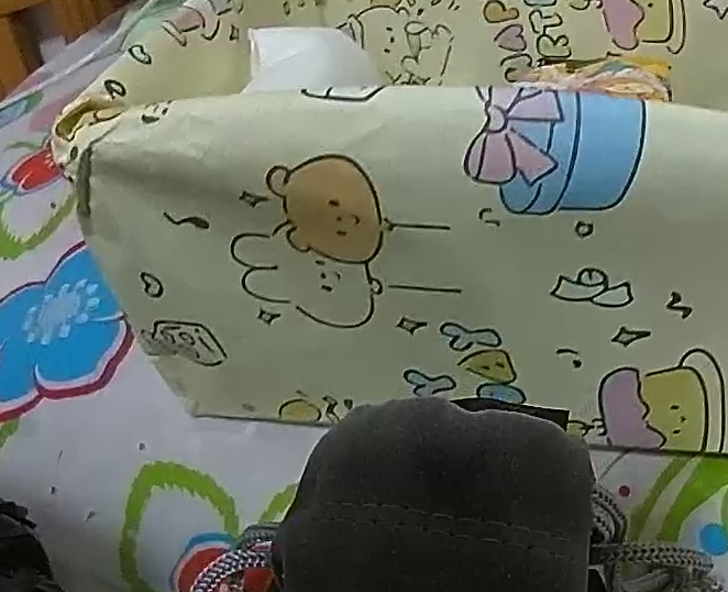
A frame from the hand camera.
1. If I'm looking through this camera, how far away is pixel <404, 150> (centimeters)?
around 10.9 cm
2. How much distance lies between pixel <404, 150> and pixel <366, 264>, point to point (centimeters)?
around 2.8 cm
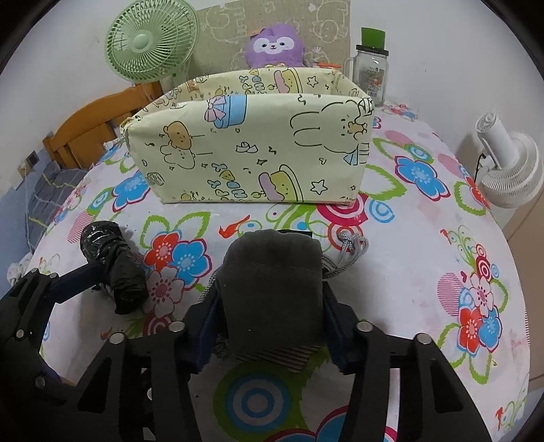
3. If I'm looking through this camera, how far away is pixel <303, 391> (centimeters)?
around 9.5 cm
4. How much distance lies between pixel <303, 391> and pixel <213, 240>, point to point (centimeters)?
around 13.1 cm
